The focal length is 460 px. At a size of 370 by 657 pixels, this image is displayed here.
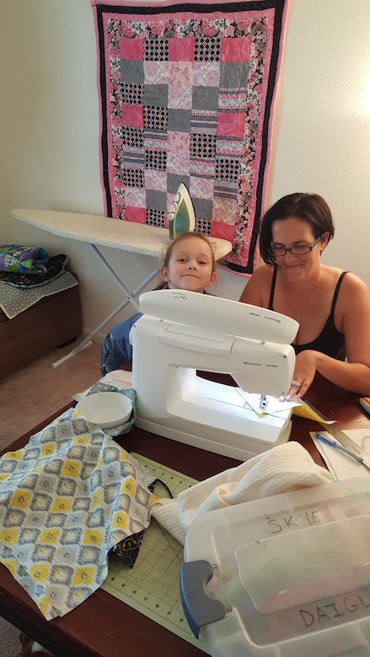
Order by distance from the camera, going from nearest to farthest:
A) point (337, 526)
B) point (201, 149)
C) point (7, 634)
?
point (337, 526) < point (7, 634) < point (201, 149)

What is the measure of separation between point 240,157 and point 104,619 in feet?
6.55

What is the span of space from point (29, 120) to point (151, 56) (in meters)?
0.97

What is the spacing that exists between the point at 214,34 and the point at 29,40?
3.89 ft

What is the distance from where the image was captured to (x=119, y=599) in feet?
2.35

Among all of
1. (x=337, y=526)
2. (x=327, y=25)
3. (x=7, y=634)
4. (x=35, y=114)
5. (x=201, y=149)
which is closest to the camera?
(x=337, y=526)

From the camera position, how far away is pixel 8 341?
8.69 ft

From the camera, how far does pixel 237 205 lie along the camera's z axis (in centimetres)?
229

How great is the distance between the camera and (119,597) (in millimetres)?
719

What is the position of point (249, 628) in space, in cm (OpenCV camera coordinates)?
(8, 37, 57)

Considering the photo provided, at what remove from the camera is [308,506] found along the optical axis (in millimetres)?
708

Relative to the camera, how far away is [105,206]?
2.69m

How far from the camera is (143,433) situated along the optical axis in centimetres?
109

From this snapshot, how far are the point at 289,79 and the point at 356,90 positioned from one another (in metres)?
0.29

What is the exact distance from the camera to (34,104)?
273 centimetres

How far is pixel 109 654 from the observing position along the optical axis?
0.65 meters

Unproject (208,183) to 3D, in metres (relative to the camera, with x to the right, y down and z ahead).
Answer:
(0.12, -0.73, 2.32)

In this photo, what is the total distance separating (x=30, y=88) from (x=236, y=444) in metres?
2.60

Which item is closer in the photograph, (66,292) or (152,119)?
(152,119)

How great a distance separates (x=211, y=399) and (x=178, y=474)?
23 cm

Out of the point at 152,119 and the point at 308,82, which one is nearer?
the point at 308,82

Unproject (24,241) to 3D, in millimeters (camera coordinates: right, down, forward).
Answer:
(-1112, -606, 3189)

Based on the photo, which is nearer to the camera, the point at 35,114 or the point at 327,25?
the point at 327,25
